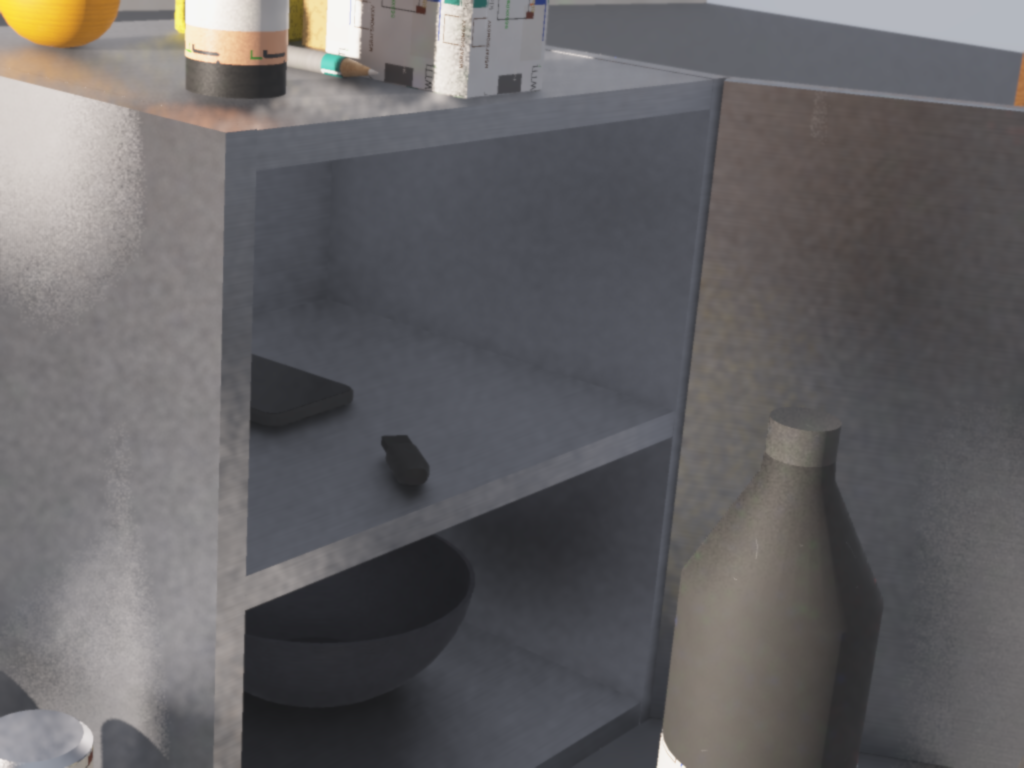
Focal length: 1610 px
Operator: Determine the distance from the bottle at (776, 619) to the plug at (405, 460). Roughly is fine.
Robot: Somewhere around 9 in.
Operator: checking depth order, the bottle at (776, 619) or the pen at (326, 63) nearer the camera?
Robot: Closer: the bottle
Operator: Along the viewing direction, how far away is pixel (904, 685)? Roughly is fine.
Robot: The camera is 39 in from pixel (904, 685).
Operator: How far does the plug at (405, 460) lie from the point of view of this shot? Roughly is fine.
Robot: The plug at (405, 460) sits about 32 in away.
Operator: I want to know how far pixel (384, 566) is from the camera. Roughly is fine.
Robot: Close to 43 in.
Operator: Length of the straight line joining the pen at (326, 63) and pixel (207, 748)? Roughly is fine.
Robot: About 13 in.
